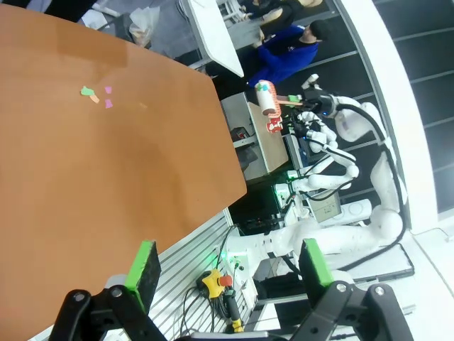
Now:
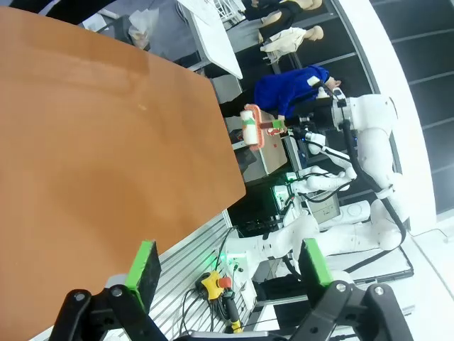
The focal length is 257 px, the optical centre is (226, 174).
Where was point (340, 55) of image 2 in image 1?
[342, 53]
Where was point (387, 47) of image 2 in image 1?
[389, 46]
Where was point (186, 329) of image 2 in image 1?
[186, 328]
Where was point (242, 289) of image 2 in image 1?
[243, 287]
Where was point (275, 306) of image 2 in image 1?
[276, 305]
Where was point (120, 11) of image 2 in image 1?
[121, 9]
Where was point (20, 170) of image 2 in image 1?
[19, 168]
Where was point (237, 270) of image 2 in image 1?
[238, 268]
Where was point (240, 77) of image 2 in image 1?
[241, 75]
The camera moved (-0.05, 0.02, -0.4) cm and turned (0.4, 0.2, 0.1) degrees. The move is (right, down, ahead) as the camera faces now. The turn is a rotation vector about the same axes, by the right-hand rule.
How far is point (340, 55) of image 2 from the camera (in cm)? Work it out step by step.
Same point in image 1: (342, 53)
Lens distortion: too large to triangulate
Depth by eye ~ 318.7 cm
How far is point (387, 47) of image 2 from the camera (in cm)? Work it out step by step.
Same point in image 1: (389, 46)
Lens distortion: too large to triangulate
Depth by eye ~ 285.8 cm
